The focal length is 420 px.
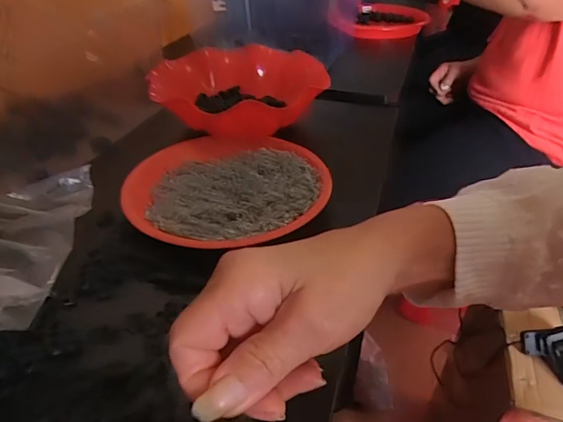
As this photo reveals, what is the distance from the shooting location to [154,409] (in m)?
0.253

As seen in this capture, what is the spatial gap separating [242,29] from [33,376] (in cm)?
94.7

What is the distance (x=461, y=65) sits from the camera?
110.6 cm

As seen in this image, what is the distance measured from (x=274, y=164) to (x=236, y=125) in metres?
0.076

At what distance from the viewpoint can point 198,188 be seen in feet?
1.384

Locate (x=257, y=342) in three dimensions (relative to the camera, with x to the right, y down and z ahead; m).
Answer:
(-0.011, 0.058, 0.186)

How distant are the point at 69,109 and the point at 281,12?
537 mm

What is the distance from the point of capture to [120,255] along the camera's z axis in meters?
0.370

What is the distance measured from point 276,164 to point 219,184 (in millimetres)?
61

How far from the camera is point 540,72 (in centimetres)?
81.6

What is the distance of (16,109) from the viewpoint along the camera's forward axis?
520 millimetres

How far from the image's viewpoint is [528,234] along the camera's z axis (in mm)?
253

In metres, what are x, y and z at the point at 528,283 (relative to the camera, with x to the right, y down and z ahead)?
(0.154, 0.045, 0.264)

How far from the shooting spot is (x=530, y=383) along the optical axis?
55.4 cm

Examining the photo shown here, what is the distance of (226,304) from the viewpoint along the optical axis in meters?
0.187

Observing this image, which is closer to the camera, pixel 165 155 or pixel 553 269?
pixel 553 269

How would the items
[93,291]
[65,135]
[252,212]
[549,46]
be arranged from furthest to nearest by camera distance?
[549,46] > [65,135] > [252,212] > [93,291]

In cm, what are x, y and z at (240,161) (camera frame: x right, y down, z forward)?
(-4.3, -5.2, 44.6)

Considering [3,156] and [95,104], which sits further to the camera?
[95,104]

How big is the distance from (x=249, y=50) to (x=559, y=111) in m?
0.605

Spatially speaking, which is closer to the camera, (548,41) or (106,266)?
(106,266)

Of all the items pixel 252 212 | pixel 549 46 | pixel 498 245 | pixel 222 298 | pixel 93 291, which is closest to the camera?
pixel 222 298

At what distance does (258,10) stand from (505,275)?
2.794 feet
